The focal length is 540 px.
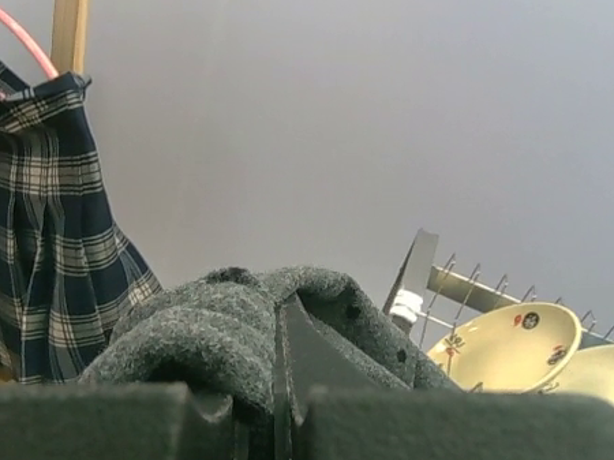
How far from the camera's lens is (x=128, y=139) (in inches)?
33.56

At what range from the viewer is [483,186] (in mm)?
734

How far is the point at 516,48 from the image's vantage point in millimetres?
664

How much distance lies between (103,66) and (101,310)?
44.0cm

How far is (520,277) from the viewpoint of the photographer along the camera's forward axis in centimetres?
76.4

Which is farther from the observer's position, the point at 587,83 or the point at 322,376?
the point at 587,83

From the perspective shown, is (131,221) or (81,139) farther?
(131,221)

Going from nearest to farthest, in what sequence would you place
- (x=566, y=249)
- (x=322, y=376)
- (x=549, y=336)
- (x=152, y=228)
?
1. (x=322, y=376)
2. (x=549, y=336)
3. (x=566, y=249)
4. (x=152, y=228)

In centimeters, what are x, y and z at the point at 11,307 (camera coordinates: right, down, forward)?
(-34.9, 9.2, 60.8)

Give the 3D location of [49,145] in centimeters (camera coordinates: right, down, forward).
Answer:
(-26.2, -8.6, 52.7)

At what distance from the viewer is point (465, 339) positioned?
0.546m

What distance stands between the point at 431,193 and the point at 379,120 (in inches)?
4.86

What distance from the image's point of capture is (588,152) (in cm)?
68.4

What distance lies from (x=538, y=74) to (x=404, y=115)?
0.167 meters

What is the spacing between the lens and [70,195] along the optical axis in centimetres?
52.5

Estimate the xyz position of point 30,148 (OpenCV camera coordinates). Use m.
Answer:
(-0.290, -0.086, 0.542)

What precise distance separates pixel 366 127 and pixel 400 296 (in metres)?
0.378

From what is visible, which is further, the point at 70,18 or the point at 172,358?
the point at 70,18

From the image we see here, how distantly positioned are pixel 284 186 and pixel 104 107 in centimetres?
32.3

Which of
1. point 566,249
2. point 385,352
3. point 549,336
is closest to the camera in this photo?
point 385,352

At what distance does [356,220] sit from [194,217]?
268 mm

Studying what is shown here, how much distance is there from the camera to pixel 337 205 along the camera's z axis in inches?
31.43

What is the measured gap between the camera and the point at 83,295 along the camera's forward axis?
0.543m
